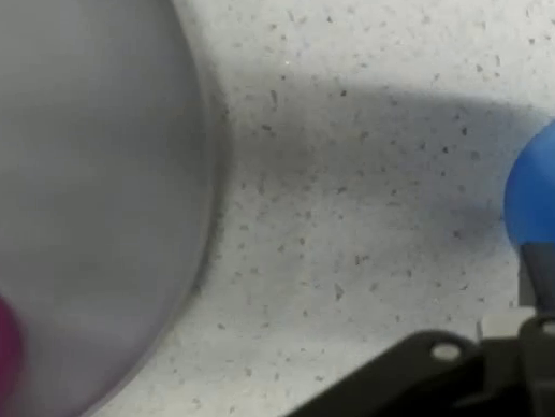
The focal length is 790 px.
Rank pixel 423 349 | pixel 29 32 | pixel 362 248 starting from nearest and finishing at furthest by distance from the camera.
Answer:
pixel 423 349 → pixel 29 32 → pixel 362 248

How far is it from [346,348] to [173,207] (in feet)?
0.28

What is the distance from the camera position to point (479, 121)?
0.27 meters

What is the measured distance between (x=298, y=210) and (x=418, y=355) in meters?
0.17

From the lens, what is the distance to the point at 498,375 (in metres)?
0.12

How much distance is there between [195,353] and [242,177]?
7.3 cm

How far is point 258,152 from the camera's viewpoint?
277 millimetres

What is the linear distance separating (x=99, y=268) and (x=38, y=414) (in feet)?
0.22

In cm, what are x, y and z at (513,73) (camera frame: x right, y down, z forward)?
(8.1, -4.7, 26.3)

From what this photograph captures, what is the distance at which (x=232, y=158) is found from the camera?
279mm

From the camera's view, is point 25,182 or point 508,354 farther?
point 25,182

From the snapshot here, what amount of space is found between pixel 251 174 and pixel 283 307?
5.4 cm

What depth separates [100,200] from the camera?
0.929 feet

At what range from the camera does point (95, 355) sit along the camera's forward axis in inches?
11.95

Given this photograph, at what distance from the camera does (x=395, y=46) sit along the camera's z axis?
26.2 centimetres

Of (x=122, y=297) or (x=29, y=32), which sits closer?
(x=29, y=32)

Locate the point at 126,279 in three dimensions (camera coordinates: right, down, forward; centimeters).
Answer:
(-5.2, 2.5, 29.2)

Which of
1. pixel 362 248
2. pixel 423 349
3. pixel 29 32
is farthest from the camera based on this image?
pixel 362 248

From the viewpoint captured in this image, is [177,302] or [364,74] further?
[177,302]

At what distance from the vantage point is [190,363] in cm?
30.9

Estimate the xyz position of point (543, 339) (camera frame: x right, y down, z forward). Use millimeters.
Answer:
(42, 21, 120)

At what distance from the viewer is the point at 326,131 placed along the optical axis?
274mm
